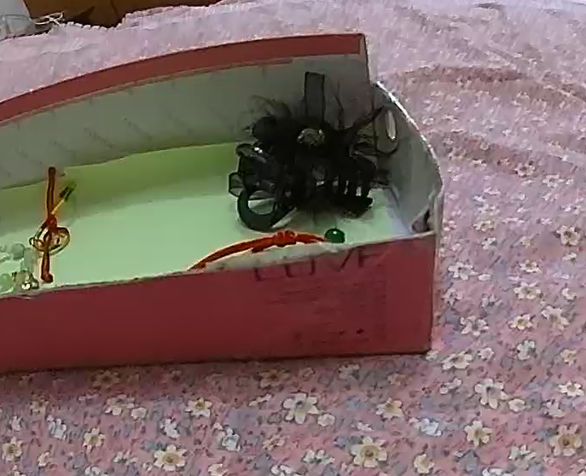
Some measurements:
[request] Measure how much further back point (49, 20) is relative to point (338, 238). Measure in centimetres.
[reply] About 151.9 cm further away.
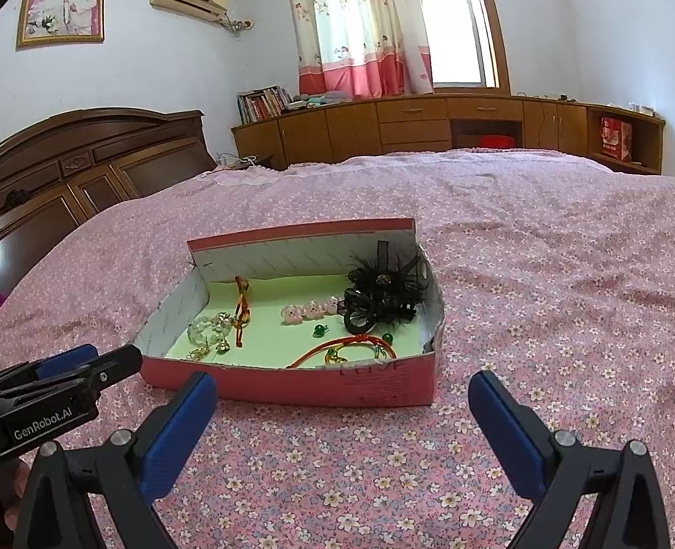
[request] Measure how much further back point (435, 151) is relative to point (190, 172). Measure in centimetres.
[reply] About 50.5 cm further away.
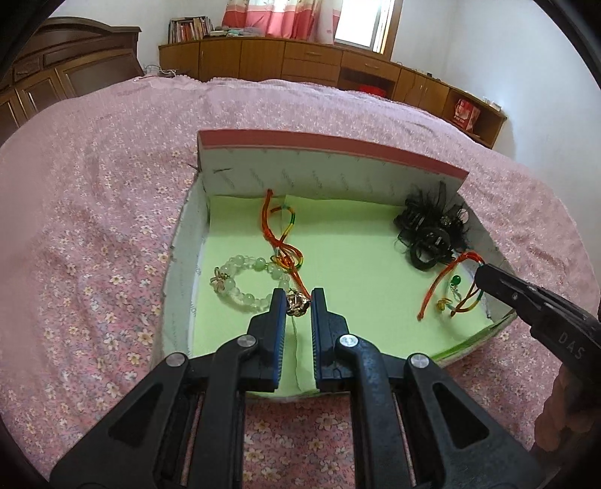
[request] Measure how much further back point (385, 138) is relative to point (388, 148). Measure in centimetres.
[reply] About 19.5 cm further away.
